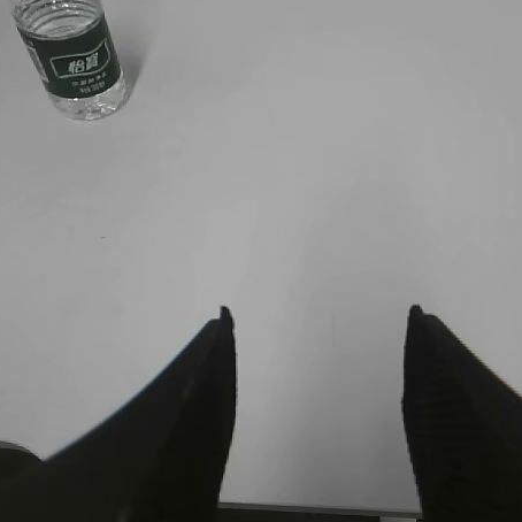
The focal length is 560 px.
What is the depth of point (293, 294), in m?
0.37
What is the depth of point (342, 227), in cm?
40.7
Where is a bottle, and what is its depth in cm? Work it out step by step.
Position in the image: (69, 53)
Edges: (30, 56), (109, 31)
Apparent size = sqrt((109 - 30)^2 + (56 - 31)^2) = 83 px
Physical size ≈ 5.6 cm
Depth = focal length * physical size / apparent size = 560 * 5.6 / 83 = 37.8 cm
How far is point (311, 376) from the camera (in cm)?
34.2
